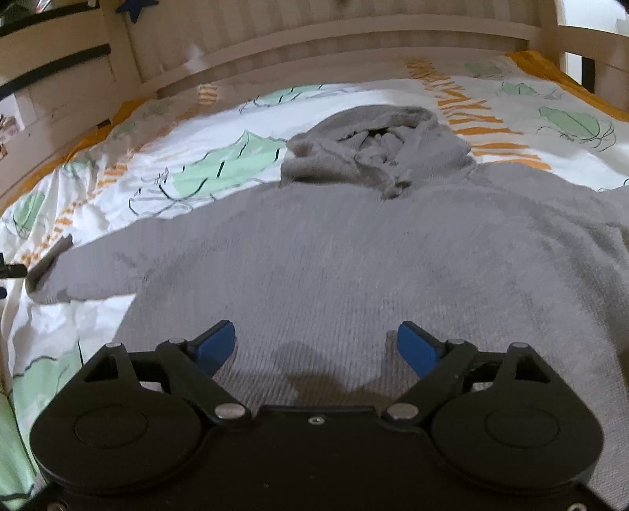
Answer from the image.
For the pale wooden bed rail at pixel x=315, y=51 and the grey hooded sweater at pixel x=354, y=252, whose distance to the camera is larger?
pale wooden bed rail
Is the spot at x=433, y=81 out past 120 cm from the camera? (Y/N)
N
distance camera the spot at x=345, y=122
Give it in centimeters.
40.5
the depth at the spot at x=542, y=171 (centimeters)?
23.7
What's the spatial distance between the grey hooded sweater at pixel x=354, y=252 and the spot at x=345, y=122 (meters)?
0.281
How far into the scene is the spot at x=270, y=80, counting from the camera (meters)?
0.969
